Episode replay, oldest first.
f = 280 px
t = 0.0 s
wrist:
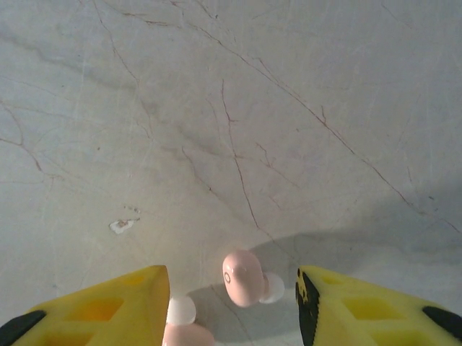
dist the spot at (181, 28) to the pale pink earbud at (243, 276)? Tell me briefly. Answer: It's about 0.100 meters.
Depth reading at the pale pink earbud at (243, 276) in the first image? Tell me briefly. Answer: It's roughly 0.111 meters from the lens.
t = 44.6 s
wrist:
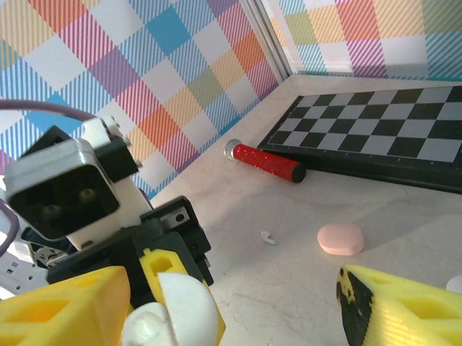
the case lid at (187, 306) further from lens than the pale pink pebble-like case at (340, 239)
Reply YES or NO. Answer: NO
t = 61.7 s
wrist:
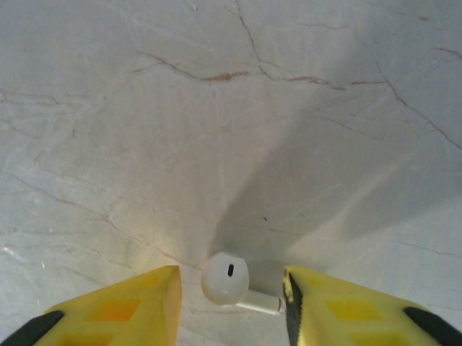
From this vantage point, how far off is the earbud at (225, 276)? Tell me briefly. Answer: Its depth is about 0.088 meters.
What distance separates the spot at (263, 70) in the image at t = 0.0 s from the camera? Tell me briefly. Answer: It's about 0.114 meters away.
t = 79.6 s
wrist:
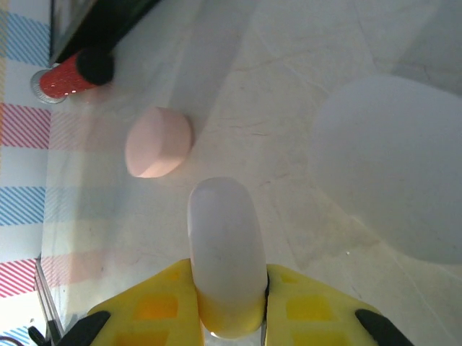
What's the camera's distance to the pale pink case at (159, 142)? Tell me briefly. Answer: Approximately 0.176 meters.
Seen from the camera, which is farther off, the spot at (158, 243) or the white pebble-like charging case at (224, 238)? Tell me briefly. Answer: The spot at (158, 243) is farther.
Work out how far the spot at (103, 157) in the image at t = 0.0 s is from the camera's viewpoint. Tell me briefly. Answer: About 0.110 meters from the camera.
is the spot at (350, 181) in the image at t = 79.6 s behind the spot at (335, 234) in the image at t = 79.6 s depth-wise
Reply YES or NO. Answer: NO
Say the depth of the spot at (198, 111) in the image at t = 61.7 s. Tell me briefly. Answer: 0.079 meters from the camera.
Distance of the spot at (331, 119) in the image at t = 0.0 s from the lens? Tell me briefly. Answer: Looks like 0.118 meters.
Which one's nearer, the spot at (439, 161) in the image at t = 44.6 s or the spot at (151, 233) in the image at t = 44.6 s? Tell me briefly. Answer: The nearer one is the spot at (151, 233) in the image at t = 44.6 s.
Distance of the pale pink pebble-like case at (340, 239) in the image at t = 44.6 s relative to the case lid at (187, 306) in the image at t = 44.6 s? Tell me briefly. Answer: Estimated: 0.322 meters.
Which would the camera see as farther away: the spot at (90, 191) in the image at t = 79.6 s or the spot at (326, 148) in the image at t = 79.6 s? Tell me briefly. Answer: The spot at (90, 191) in the image at t = 79.6 s is deeper.
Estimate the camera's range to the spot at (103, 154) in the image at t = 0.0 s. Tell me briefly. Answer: I'd say 0.110 meters.
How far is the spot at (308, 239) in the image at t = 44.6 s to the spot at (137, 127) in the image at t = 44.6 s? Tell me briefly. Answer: That's roughly 0.536 meters.
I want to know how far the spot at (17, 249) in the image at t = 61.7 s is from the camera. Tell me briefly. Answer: Roughly 0.091 meters.
